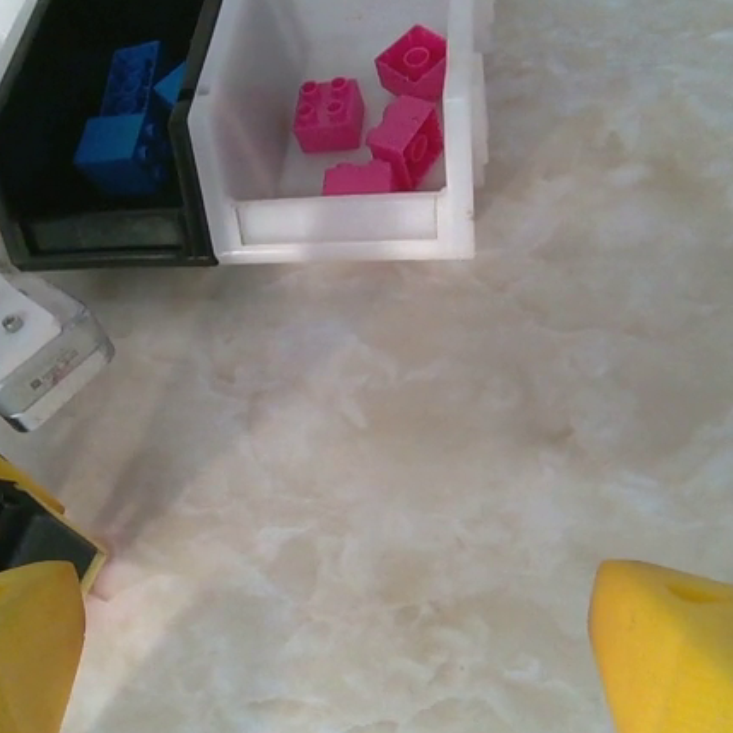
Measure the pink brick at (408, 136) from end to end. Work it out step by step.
Physical size: about 3.4 cm
Edges: (390, 162), (433, 104)
Size in pixels = sqrt((433 - 390)^2 + (162 - 104)^2) = 72 px
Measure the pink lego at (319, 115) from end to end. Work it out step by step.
Physical size: about 3.7 cm
Edges: (295, 117), (365, 112)
Size in pixels = sqrt((365 - 295)^2 + (117 - 112)^2) = 70 px
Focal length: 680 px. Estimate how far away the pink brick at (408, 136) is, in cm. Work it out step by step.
Distance from the camera = focal length * physical size / size in pixels = 680 * 3.4 / 72 = 32.1 cm
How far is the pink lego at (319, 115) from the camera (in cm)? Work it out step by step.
Distance from the camera = focal length * physical size / size in pixels = 680 * 3.7 / 70 = 35.9 cm
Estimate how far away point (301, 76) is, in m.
0.39
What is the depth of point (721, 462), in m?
0.25
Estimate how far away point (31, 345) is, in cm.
20.8
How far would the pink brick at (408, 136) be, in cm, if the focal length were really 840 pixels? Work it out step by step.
Distance from the camera = focal length * physical size / size in pixels = 840 * 3.4 / 72 = 39.7 cm
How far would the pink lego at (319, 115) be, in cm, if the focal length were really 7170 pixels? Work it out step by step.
Distance from the camera = focal length * physical size / size in pixels = 7170 * 3.7 / 70 = 379.0 cm
